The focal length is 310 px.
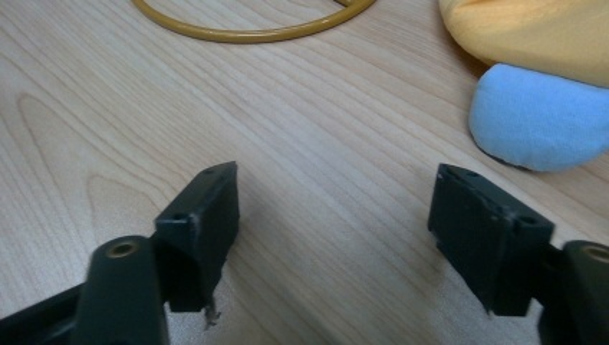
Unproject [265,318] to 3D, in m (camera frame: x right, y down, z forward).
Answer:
(-0.012, 0.043, 0.092)

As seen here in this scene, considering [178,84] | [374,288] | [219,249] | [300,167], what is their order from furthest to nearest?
[178,84] → [300,167] → [374,288] → [219,249]

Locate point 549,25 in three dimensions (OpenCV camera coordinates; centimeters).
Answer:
(8.7, -5.2, 10.9)

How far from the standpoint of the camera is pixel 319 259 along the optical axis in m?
0.101

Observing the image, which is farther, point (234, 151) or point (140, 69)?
point (140, 69)

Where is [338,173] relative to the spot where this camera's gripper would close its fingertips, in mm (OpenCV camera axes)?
(4, -6, 4)

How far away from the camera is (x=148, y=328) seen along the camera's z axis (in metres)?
0.045

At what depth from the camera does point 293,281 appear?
97mm

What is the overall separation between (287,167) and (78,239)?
75 millimetres

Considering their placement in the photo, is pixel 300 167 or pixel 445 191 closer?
pixel 445 191

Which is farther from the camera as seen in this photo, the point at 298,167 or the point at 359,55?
the point at 359,55

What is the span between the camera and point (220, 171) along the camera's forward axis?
3.34 inches

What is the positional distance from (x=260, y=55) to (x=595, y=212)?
14.6 cm

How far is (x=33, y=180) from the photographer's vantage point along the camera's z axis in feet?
0.377

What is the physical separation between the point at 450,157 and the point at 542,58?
0.045 meters

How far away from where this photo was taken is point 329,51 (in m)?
0.148

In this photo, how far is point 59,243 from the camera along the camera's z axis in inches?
4.06

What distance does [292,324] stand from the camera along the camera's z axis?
9.1 cm

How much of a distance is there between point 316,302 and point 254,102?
0.083 meters

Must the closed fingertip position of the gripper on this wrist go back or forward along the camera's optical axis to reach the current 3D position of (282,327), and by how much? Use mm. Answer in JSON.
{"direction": "back", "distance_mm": 21}

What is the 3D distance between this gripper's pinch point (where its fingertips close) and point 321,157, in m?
0.014

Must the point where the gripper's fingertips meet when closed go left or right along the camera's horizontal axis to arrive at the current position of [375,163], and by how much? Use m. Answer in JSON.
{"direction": "right", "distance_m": 0.018}

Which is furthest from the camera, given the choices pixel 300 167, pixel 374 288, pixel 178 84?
pixel 178 84

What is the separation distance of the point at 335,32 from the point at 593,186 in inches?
4.90

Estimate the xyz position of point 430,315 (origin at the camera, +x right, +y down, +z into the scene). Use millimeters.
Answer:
(38, 43, 92)

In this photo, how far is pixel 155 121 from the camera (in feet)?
0.421

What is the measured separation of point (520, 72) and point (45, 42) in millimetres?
211
